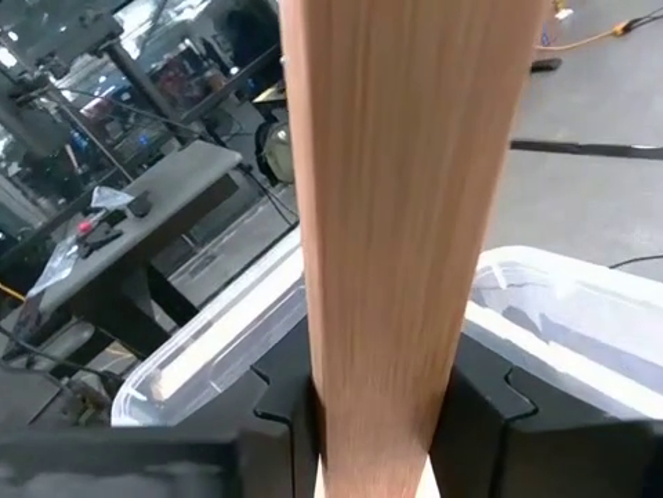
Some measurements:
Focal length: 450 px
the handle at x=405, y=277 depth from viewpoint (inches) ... 2
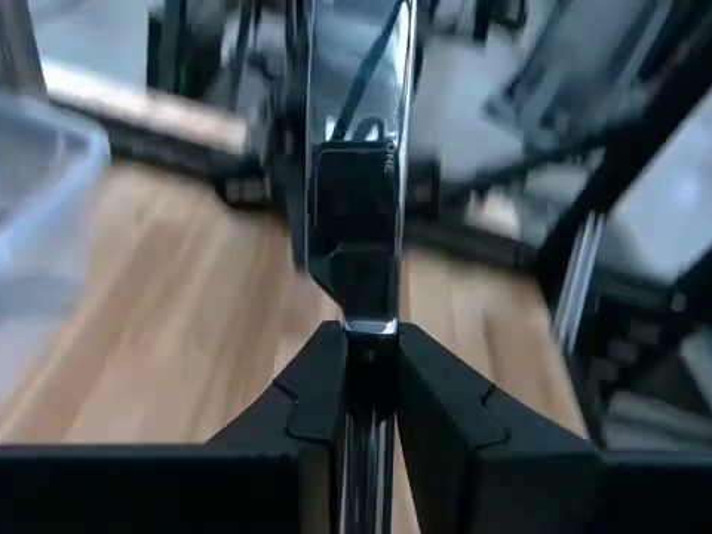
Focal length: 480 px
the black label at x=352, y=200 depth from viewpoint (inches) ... 4
